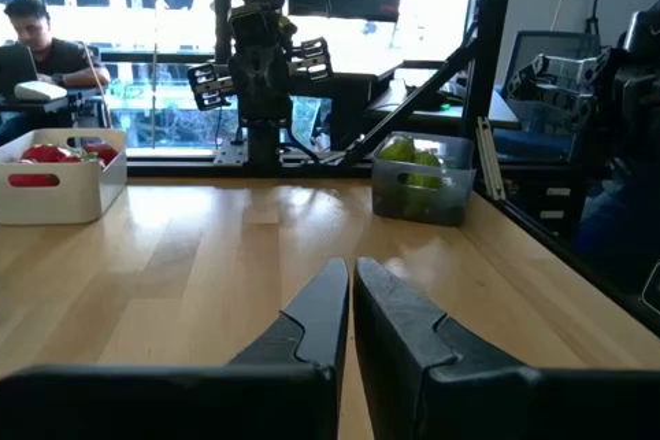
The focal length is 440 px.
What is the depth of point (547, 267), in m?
0.51
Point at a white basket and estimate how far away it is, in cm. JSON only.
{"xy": [75, 202], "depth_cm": 55.7}
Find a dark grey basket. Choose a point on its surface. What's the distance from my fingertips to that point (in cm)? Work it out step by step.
Where the fingertips would meet: at (353, 275), depth ~ 11.0 cm
Dark grey basket: at (419, 204), depth ~ 60.3 cm
Forward = object depth - fingertip depth = 60.3 - 11.0 = 49.3 cm
Right of the fingertips ~ 13.6 cm
Down from the fingertips ~ -0.9 cm
Straight-line distance = sqrt(forward**2 + right**2 + down**2) = sqrt(49.3**2 + 13.6**2 + (-0.9)**2) = 51.1 cm
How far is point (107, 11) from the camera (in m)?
3.23
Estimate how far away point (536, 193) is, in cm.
82.4
